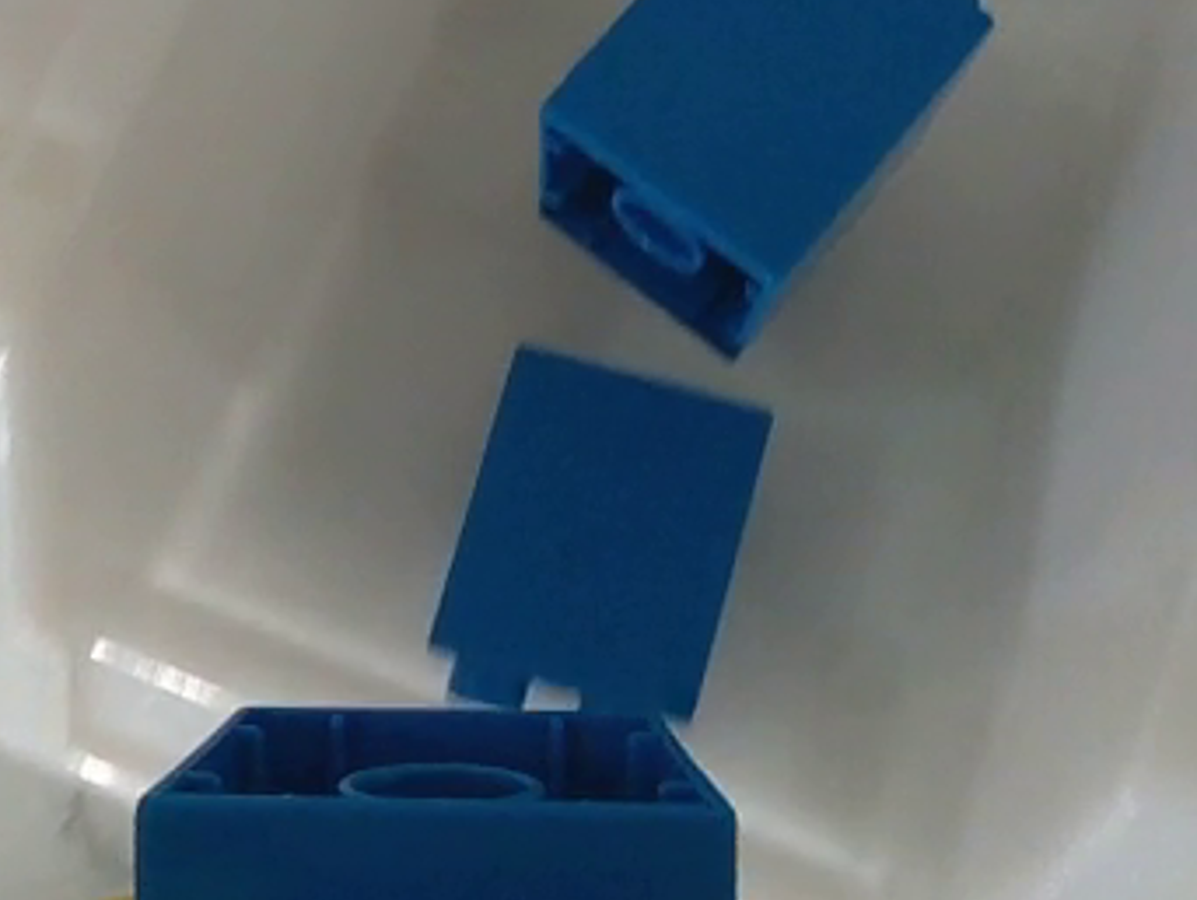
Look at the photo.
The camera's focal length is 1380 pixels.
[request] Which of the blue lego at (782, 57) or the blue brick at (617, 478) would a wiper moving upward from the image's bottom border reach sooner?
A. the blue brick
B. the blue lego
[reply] A. the blue brick
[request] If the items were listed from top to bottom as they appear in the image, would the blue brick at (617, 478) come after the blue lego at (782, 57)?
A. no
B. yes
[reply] B. yes
